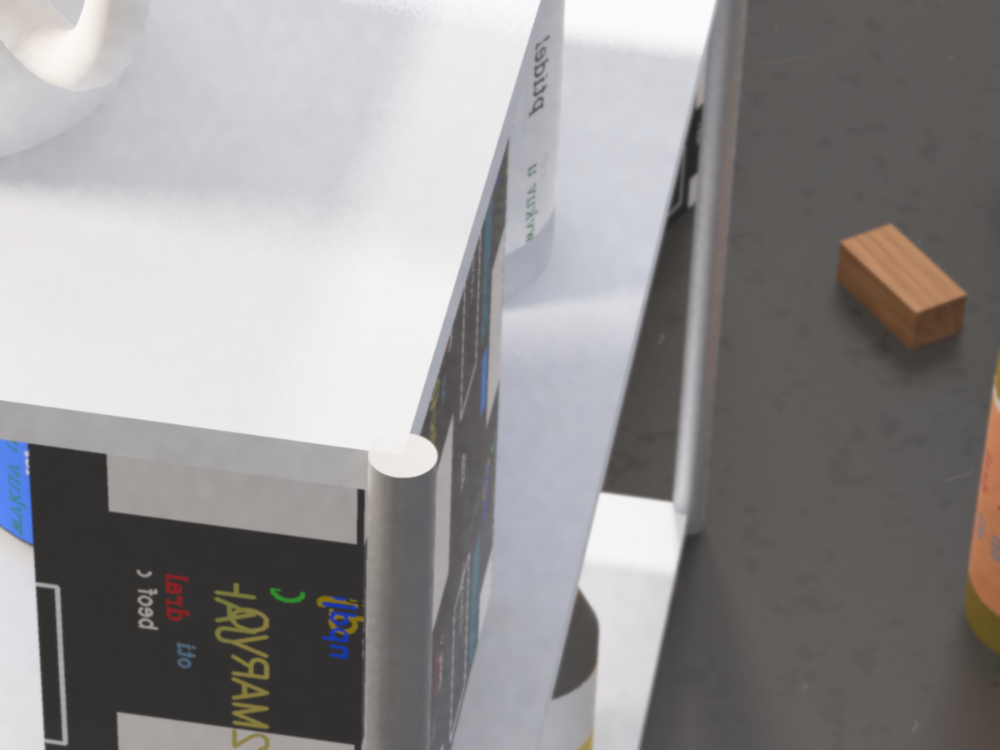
How far from point (501, 182) is the block at pixel (901, 287), in centimeters? Format: JSON
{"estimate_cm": 54.6}
Range to point (168, 381), in centimeters? Format: JSON
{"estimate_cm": 61.7}
How far is point (285, 171) to point (168, 381), in centimeters? Format: JSON
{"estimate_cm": 5.7}
Looking at this photo, what's the depth of the block at pixel (901, 287), in centimeters? Format: JSON
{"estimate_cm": 135.9}
Checking: how far is point (747, 126) from my camera right now, in centimeters? Format: JSON
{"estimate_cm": 145.6}
Now find how far point (995, 552) is from point (747, 126). I need it in centimeters. Format: JSON
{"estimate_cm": 28.0}
Tell me the distance between the camera and point (285, 171). I need it in centimeters. Format: JSON
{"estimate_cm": 66.0}
